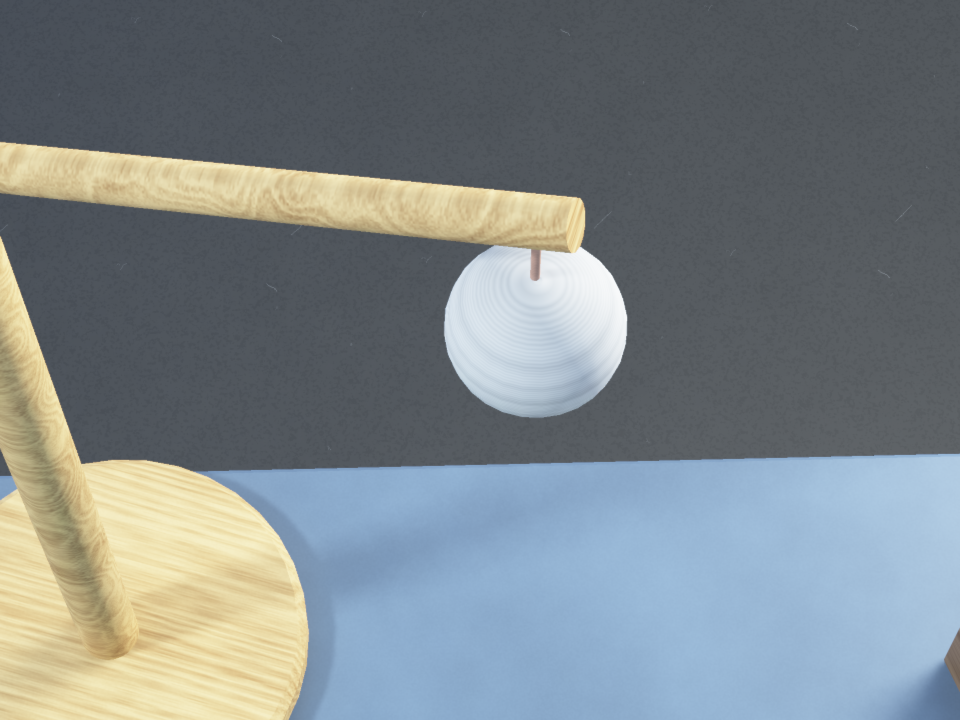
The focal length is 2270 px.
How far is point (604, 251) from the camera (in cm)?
179.0
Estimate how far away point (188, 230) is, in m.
1.80
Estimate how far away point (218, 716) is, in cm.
75.1
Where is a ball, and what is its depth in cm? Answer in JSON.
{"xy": [535, 330], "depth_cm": 47.6}
